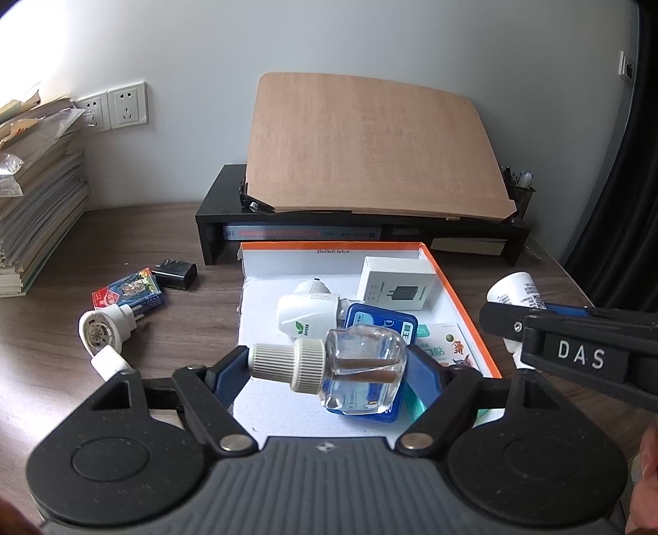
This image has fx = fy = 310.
1. Give me the depth of pixel (450, 69).
From the viewpoint of this photo, pixel (450, 69) is 43.4 centimeters away.
2. Estimate the distance between the camera and pixel (318, 428).
The estimated depth of pixel (318, 428) from the camera is 23.4 centimeters.
3. Which one is farther, camera-wise: pixel (172, 169) or pixel (347, 430)?
Depth comparison of pixel (172, 169) and pixel (347, 430): the farther is pixel (172, 169).
4. Please tell me the depth of pixel (92, 315) as seen from the camera.
From the viewpoint of this photo, pixel (92, 315) is 23.2 centimeters away.
5. Please give distance of pixel (347, 430) from pixel (92, 315).
The actual distance between pixel (347, 430) and pixel (92, 315) is close to 26.1 centimeters.
